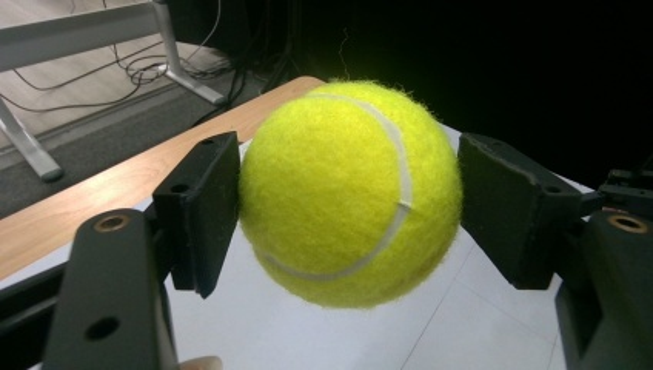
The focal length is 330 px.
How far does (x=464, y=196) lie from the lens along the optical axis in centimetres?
10.5

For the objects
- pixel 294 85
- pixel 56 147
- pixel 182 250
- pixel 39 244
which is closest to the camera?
pixel 182 250

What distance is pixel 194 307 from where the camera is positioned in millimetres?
276

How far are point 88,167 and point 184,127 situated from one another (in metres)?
0.42

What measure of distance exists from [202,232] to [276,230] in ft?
0.07

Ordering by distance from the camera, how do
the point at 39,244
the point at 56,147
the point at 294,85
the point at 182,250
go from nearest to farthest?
1. the point at 182,250
2. the point at 39,244
3. the point at 294,85
4. the point at 56,147

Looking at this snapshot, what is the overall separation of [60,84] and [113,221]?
2.20m

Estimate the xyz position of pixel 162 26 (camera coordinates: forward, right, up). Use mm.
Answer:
(1651, -809, 785)

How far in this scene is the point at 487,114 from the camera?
40.56 inches

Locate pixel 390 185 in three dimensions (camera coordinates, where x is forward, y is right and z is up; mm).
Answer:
(87, 17, 0)

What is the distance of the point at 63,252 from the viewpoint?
302 mm

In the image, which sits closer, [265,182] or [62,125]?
[265,182]

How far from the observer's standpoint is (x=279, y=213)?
0.09 meters

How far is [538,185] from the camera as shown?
7.7 centimetres

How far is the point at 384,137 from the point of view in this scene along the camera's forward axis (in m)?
0.09

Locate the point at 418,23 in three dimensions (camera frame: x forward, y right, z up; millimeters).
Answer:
(1110, 313, 537)

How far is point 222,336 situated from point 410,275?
0.22 m

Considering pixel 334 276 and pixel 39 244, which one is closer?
pixel 334 276

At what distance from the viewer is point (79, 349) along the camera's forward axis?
0.05 metres

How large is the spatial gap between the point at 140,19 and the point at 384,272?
192.2 centimetres

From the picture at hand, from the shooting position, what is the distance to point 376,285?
0.309ft

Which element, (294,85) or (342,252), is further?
(294,85)
